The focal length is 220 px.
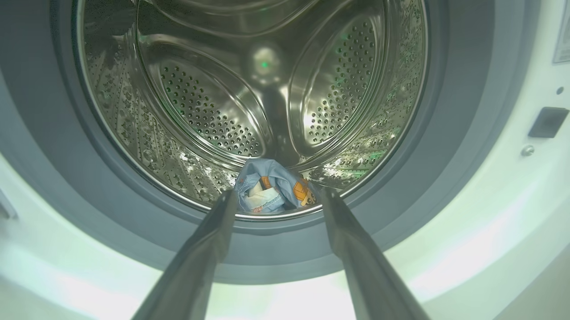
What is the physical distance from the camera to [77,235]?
0.174 meters

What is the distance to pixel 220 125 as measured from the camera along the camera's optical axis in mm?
490

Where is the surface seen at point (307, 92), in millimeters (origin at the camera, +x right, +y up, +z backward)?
(44, 165, -455)

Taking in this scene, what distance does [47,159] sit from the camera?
0.145 m

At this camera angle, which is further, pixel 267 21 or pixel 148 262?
pixel 267 21

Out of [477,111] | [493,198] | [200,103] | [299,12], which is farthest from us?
[200,103]

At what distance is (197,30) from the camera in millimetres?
395

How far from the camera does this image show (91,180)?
179mm

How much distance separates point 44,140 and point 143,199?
94mm

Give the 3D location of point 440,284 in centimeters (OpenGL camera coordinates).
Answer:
(14.5, -10.7, -20.1)

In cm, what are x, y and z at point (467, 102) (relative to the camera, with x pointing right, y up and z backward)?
(10.9, 4.2, -12.9)

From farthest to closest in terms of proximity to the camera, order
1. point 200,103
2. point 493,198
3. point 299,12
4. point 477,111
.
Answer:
1. point 200,103
2. point 299,12
3. point 493,198
4. point 477,111

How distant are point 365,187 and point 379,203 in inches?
0.99

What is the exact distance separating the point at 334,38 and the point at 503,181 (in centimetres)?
36.1

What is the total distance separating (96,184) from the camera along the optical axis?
0.601 feet

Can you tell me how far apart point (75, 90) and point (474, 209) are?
345 millimetres

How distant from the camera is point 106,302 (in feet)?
0.691

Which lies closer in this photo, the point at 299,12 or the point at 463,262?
the point at 463,262

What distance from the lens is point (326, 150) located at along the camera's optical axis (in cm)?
50.7

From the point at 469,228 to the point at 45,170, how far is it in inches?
12.87

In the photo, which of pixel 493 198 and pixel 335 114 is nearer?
pixel 493 198

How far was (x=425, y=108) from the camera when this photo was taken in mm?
155

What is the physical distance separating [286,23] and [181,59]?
21.6cm
